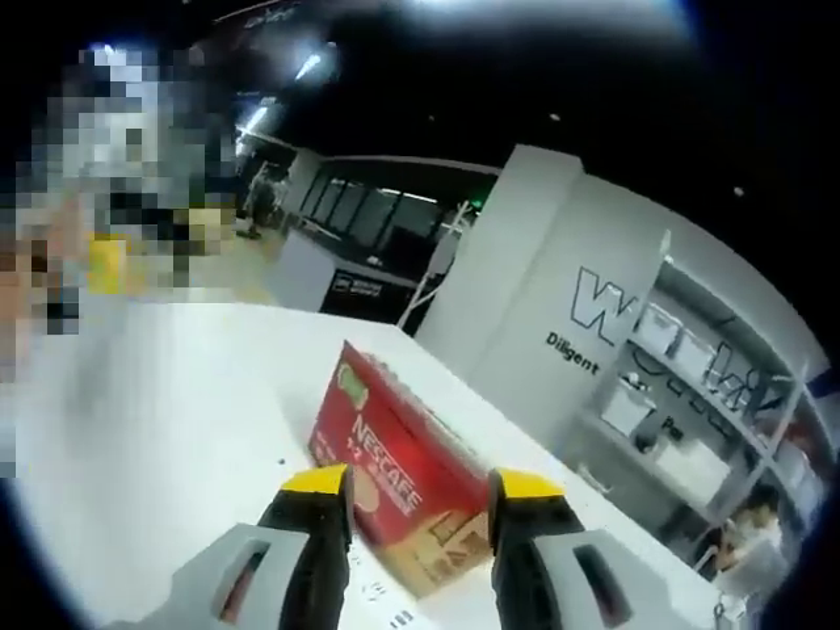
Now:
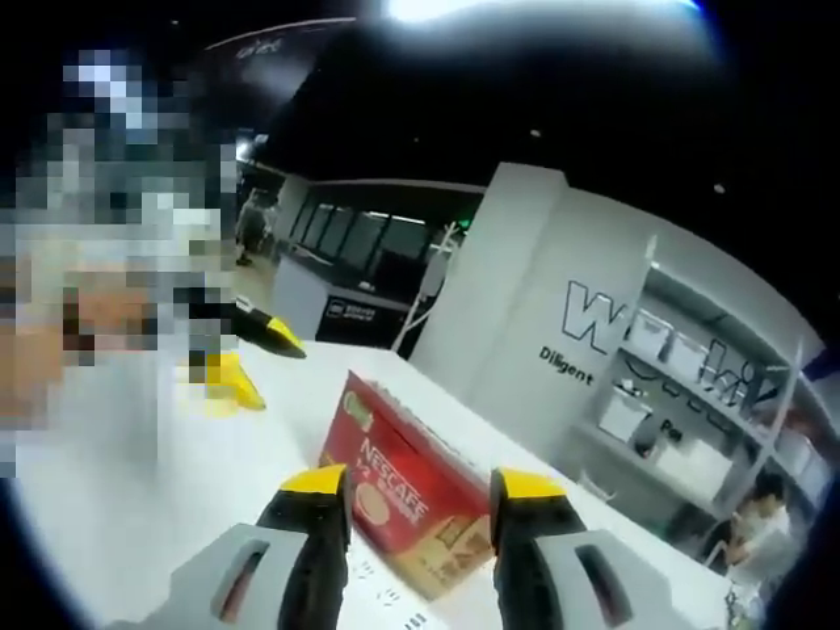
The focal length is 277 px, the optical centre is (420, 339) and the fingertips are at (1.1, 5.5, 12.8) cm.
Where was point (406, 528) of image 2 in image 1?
[397, 518]
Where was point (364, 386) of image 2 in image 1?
[360, 359]
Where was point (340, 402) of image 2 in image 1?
[334, 375]
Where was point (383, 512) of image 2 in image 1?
[374, 499]
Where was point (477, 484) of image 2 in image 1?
[476, 474]
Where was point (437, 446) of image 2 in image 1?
[436, 429]
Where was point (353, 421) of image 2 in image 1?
[347, 397]
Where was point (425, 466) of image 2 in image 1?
[421, 451]
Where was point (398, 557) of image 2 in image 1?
[387, 549]
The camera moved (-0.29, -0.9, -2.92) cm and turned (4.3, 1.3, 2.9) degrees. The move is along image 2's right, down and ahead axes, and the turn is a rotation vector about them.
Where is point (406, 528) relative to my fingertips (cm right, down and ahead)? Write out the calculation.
Same point in image 1: (397, 518)
Lens distortion: too large to triangulate
Depth by eye: about 22.8 cm
Right of the camera: about -1.5 cm
Down from the camera: about 18.7 cm
Offset = (right, down, depth) - fingertips = (-1.5, 18.7, 22.8) - (1.1, 5.5, 12.8) = (-2.6, 13.2, 10.0) cm
Is that point where the fingertips would close? no
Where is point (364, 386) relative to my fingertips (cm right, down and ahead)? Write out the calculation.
Same point in image 1: (360, 359)
Lens distortion: too large to triangulate
Depth by eye: about 28.5 cm
Right of the camera: about -6.0 cm
Down from the camera: about 5.0 cm
Offset = (right, down, depth) - fingertips = (-6.0, 5.0, 28.5) - (1.1, 5.5, 12.8) = (-7.1, -0.5, 15.7) cm
Is that point where the fingertips would close? no
